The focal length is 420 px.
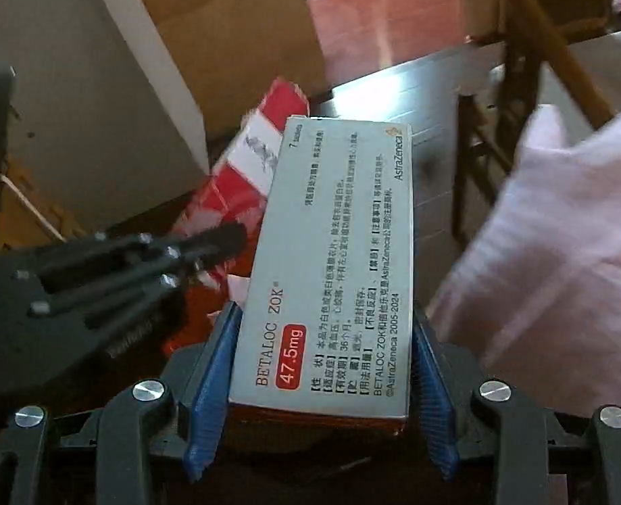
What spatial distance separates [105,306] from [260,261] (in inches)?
2.33

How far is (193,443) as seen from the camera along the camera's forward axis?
2.84 inches

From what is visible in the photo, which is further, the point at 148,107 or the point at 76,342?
the point at 148,107

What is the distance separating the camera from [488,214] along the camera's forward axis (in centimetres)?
100.1

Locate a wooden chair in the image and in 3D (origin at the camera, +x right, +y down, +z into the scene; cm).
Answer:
[524, 17], at (25.1, -26.8, 38.2)

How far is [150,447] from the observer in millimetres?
69

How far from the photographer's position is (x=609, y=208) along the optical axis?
0.145 meters

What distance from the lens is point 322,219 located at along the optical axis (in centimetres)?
12.3

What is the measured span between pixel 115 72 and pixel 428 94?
41.08 inches

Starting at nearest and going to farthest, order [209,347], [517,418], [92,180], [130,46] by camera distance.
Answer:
[517,418]
[209,347]
[130,46]
[92,180]

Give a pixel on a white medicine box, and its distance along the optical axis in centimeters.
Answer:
(335, 261), 11.6 centimeters

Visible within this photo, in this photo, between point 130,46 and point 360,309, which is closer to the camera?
point 360,309

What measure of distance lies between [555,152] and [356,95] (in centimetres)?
139.2

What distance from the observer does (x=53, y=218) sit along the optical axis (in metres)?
1.075

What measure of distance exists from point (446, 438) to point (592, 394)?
10.0cm

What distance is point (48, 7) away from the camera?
0.677 meters

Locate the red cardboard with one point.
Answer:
(247, 166)

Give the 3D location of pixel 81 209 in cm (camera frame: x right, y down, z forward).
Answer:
(-73.8, -12.0, 119.0)

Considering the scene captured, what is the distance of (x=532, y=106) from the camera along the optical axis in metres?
0.459

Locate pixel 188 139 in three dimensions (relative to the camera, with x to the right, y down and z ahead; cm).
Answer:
(-36.9, -33.3, 118.4)
